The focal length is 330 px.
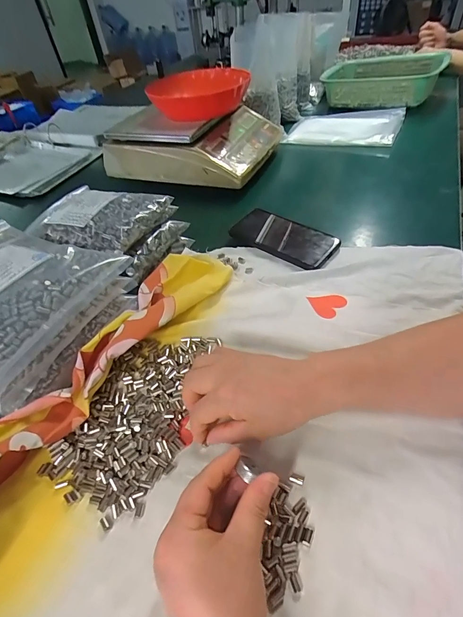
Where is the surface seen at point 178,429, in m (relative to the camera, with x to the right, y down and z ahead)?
(-0.051, 0.118, 0.324)

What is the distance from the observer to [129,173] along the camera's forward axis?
0.709m

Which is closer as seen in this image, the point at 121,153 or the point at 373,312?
the point at 373,312

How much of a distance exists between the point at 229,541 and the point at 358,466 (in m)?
0.132

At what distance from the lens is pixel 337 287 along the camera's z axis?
43.1 cm

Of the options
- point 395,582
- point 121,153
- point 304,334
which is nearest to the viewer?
point 395,582

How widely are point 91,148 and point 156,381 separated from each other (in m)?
0.794

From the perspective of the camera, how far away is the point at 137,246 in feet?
1.497

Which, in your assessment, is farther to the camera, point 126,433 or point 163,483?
point 126,433

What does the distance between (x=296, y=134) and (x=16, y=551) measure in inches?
35.45

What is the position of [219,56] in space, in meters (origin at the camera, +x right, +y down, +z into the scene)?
(-0.048, -1.001, 1.329)

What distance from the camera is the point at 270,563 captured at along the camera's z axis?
9.50 inches

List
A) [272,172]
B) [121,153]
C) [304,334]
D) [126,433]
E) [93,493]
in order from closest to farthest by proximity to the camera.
1. [93,493]
2. [126,433]
3. [304,334]
4. [121,153]
5. [272,172]

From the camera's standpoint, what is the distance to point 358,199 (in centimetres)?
60.9

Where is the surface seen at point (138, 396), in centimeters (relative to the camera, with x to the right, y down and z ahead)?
(-9.9, 9.4, 35.4)

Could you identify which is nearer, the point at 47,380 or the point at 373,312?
the point at 47,380

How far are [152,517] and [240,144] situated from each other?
0.646 m

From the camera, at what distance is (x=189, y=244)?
53.4 cm

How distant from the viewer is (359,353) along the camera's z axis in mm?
297

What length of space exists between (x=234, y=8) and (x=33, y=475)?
1.530 m

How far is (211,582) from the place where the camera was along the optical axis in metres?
0.189

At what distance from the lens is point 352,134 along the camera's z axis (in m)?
0.757

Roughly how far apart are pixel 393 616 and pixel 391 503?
68mm
